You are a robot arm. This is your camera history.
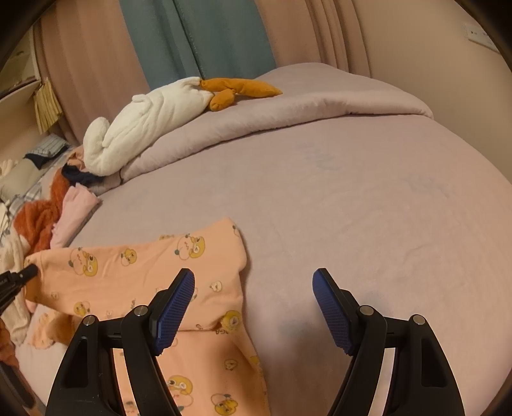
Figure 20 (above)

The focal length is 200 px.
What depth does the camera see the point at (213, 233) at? 10 in.
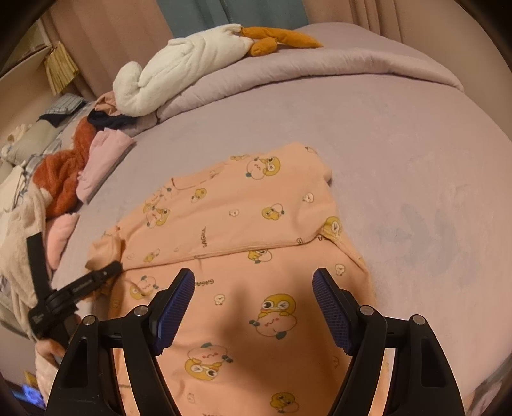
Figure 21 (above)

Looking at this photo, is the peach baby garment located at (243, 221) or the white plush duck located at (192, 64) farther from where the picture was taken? The white plush duck.
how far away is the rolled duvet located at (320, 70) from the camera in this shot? 15 in.
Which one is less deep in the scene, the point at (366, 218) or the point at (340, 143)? The point at (366, 218).
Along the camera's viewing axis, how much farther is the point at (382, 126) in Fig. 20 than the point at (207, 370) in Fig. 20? 9 in.
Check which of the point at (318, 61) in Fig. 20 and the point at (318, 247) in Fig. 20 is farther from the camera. The point at (318, 61) in Fig. 20.
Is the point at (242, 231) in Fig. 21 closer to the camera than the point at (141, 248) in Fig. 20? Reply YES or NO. YES.
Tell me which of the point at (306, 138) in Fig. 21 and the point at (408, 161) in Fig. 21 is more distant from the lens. The point at (306, 138) in Fig. 21.
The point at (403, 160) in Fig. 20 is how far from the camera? 11 in.
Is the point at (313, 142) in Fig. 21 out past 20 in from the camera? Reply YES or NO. NO.
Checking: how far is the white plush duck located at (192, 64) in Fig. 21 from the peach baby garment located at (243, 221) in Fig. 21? 20 in.
